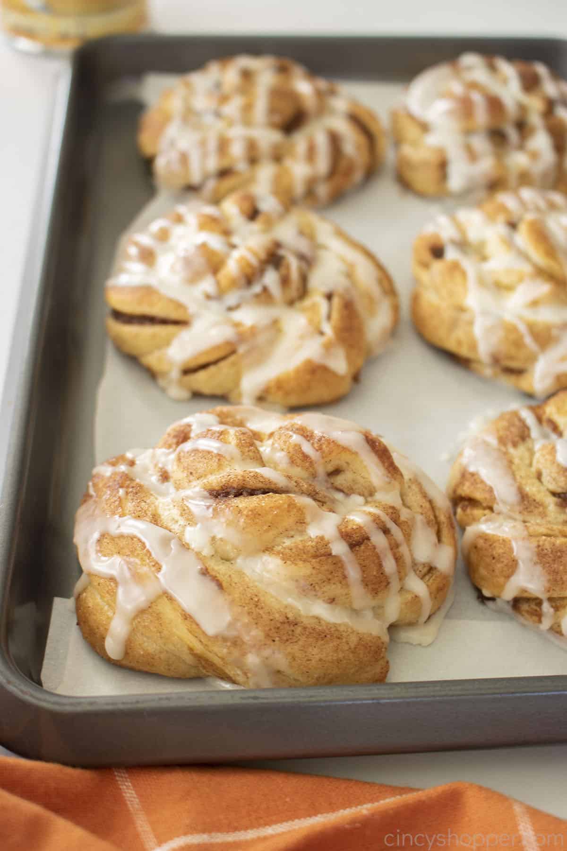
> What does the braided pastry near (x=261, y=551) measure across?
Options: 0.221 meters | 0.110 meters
0.110 meters
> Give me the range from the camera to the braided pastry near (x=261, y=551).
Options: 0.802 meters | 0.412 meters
0.412 meters
